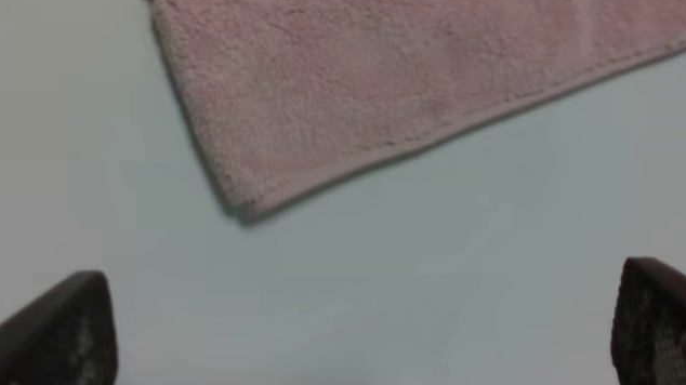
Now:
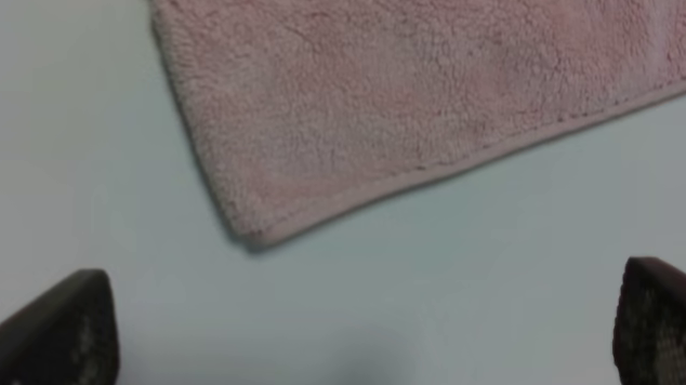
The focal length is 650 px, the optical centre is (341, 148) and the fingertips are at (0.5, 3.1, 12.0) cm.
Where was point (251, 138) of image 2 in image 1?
[242, 118]
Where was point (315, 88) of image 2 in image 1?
[295, 74]
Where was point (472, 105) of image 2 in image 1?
[431, 87]
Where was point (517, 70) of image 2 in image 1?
[467, 57]
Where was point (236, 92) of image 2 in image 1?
[228, 79]
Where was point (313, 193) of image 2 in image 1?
[298, 166]
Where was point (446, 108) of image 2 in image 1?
[409, 90]
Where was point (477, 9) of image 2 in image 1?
[430, 4]
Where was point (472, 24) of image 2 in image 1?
[427, 17]
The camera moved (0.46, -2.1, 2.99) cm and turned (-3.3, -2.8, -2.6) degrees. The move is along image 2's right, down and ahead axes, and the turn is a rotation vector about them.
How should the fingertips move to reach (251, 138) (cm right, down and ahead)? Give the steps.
Match in image 1: (242, 118)
Lens distortion: small
With the camera's turn undone = (242, 118) rotated by (3.3, 2.8, 2.6) degrees = (276, 77)
Shift in y = 77 - 138 = -61 px
Pixels from centre = 77 - 148 = -71 px
Depth = (focal length · move down - pixels from centre · move ahead) / shift = (650 · (-2.1) - (-71) · 2.99) / (-61) = (-1365 - (-212.29)) / (-61) = -1152.71 / (-61) = 18.9 cm
Right of the camera = (x - centre x) · depth / focal length = (251 - 341) · 18.9 / 650 = -2.6 cm
Down from the camera = (y - centre y) · depth / focal length = (138 - 148) · 18.9 / 650 = -0.3 cm
Offset = (right, down, depth) - fingertips = (-2.6, -0.3, 18.9) - (0.5, 3.1, 12.0) = (-3.1, -3.4, 6.9) cm
Would closing now pinch that exact spot? no
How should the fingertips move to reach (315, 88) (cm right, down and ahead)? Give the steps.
Match in image 1: (295, 74)
Lens distortion: small
With the camera's turn undone = (295, 74) rotated by (3.3, 2.8, 2.6) degrees = (331, 35)
Shift in y = 35 - 88 = -53 px
Pixels from centre = 35 - 148 = -113 px
Depth = (focal length · move down - pixels from centre · move ahead) / shift = (650 · (-2.1) - (-113) · 2.99) / (-53) = (-1365 - (-337.87)) / (-53) = -1027.13 / (-53) = 19.4 cm
Right of the camera = (x - centre x) · depth / focal length = (315 - 341) · 19.4 / 650 = -0.8 cm
Down from the camera = (y - centre y) · depth / focal length = (88 - 148) · 19.4 / 650 = -1.8 cm
Offset = (right, down, depth) - fingertips = (-0.8, -1.8, 19.4) - (0.5, 3.1, 12.0) = (-1.3, -4.9, 7.4) cm
Would closing now pinch that exact spot? no
